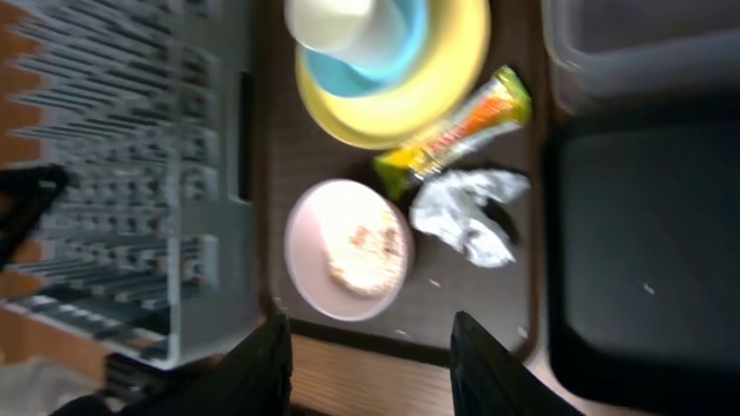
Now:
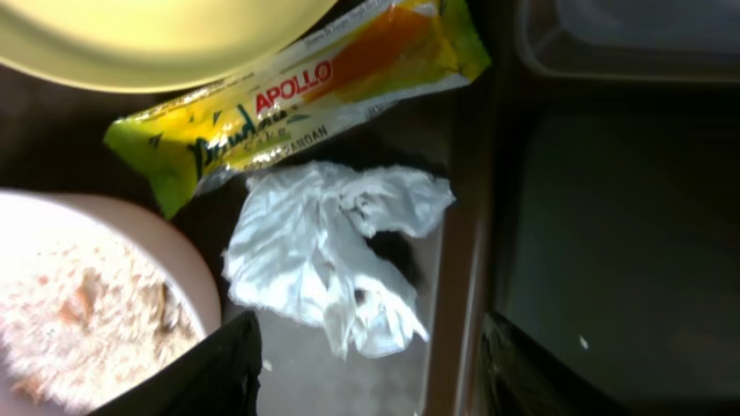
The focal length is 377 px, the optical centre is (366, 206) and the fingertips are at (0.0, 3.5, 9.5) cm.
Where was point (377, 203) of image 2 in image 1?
[484, 188]
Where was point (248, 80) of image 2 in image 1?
[424, 137]
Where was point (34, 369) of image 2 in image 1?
[338, 264]
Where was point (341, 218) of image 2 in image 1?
[465, 195]
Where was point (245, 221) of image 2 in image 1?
[421, 197]
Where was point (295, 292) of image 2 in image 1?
[442, 227]
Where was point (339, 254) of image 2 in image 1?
[462, 210]
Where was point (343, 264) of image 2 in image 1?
[464, 215]
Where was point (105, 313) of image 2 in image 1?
[367, 241]
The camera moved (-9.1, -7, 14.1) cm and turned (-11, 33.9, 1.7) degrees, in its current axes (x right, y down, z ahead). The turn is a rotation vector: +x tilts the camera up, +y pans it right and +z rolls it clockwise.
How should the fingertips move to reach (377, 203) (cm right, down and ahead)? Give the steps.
Match in image 1: (484, 188)
Lens distortion: small
With the camera's turn undone = (484, 188) rotated by (11, -33.9, -1.7) degrees = (252, 112)
Parallax in x = 252 - 377 = -125 px
Pixels from centre = 252 - 366 = -114 px
Depth = (focal length * move right - pixels from centre * move ahead) / parallax = (377 * (-9.1) - (-114) * 14.1) / (-125) = (-3430.7 - (-1607.4)) / (-125) = -1823.3 / (-125) = 14.6 cm
Right of the camera = (x - centre x) * depth / focal length = (377 - 366) * 14.6 / 377 = 0.4 cm
Down from the camera = (y - centre y) * depth / focal length = (203 - 206) * 14.6 / 377 = -0.1 cm
Offset = (right, down, depth) - fingertips = (0.4, -0.1, 14.6) - (0.0, 3.5, 9.5) = (0.4, -3.6, 5.1) cm
Between the fingers? no
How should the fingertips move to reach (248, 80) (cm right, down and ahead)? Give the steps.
Match in image 1: (424, 137)
Lens distortion: small
With the camera's turn undone = (424, 137) rotated by (11, -33.9, -1.7) degrees = (181, 47)
Parallax in x = 181 - 248 = -67 px
Pixels from centre = 181 - 366 = -185 px
Depth = (focal length * move right - pixels from centre * move ahead) / parallax = (377 * (-9.1) - (-185) * 14.1) / (-67) = (-3430.7 - (-2608.5)) / (-67) = -822.2 / (-67) = 12.3 cm
Right of the camera = (x - centre x) * depth / focal length = (248 - 366) * 12.3 / 377 = -3.8 cm
Down from the camera = (y - centre y) * depth / focal length = (80 - 206) * 12.3 / 377 = -4.1 cm
Offset = (right, down, depth) - fingertips = (-3.8, -4.1, 12.3) - (0.0, 3.5, 9.5) = (-3.8, -7.6, 2.8) cm
Between the fingers? no
